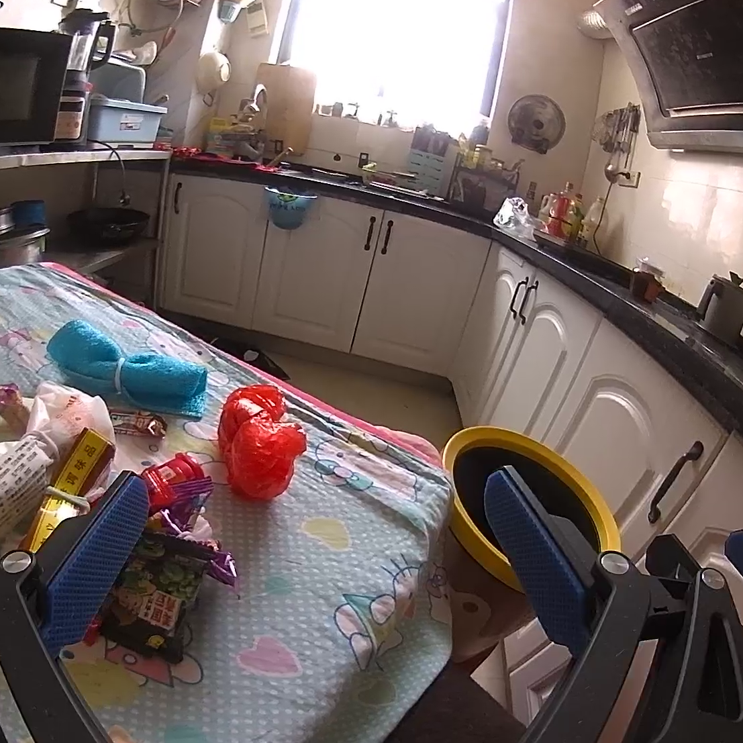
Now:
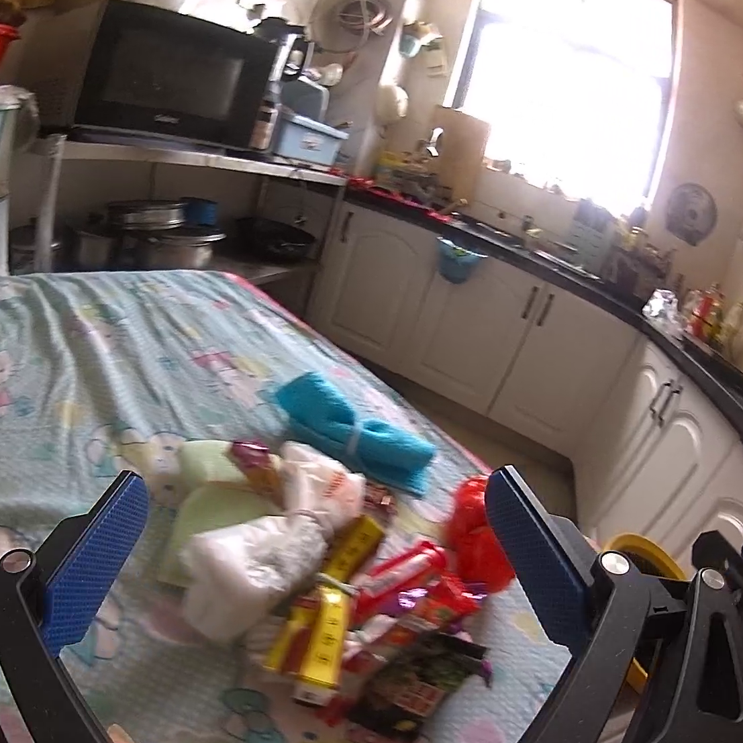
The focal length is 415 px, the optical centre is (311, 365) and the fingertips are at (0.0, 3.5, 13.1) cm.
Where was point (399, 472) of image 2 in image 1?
[171, 398]
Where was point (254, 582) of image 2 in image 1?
out of view
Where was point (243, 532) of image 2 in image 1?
out of view
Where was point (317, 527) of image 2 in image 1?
[37, 443]
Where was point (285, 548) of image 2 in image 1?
[3, 461]
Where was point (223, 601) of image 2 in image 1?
out of view
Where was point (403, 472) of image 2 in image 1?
[177, 398]
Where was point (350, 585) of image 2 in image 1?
[80, 497]
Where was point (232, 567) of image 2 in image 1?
out of view
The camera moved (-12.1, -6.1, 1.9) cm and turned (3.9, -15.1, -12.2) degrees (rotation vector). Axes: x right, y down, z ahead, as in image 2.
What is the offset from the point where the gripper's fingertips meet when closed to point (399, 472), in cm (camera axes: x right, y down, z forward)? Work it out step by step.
Same point in image 1: (171, 398)
Lens distortion: too large to triangulate
Estimated depth ≈ 37.1 cm
Right of the camera ≈ 8.2 cm
Down from the camera ≈ 10.0 cm
Offset = (right, down, depth) - fingertips = (8.2, 10.0, 37.1) - (0.0, 3.5, 13.1) = (8.2, 6.5, 24.0) cm
If I closed now, would that point be between the fingertips? no
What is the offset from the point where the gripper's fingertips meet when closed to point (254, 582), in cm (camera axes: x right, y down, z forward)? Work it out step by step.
Same point in image 1: out of view, so can't triangulate
Estimated depth ≈ 17.5 cm
Right of the camera ≈ -2.7 cm
Down from the camera ≈ 10.2 cm
Offset = (right, down, depth) - fingertips = (-2.7, 10.2, 17.5) - (0.0, 3.5, 13.1) = (-2.7, 6.7, 4.4) cm
If I closed now, would that point be between the fingertips? no
